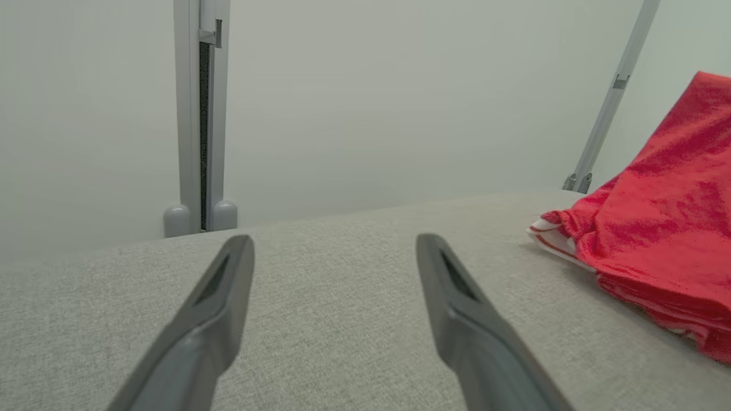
(1) how far apart the surface at column 573, row 175 and the metal frame post at column 187, row 66
I need it in inches.
Solution: 39.9 in
(2) Estimate depth: the garment at column 695, row 233. I need it in inches.
Solution: 12.3 in
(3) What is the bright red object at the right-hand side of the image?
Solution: A folded piece of fabric
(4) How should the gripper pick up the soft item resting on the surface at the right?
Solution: Pinch a raised fold of the fabric gently between the fingers and lift it slowly.
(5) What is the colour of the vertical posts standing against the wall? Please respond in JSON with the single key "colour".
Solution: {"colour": "grey"}
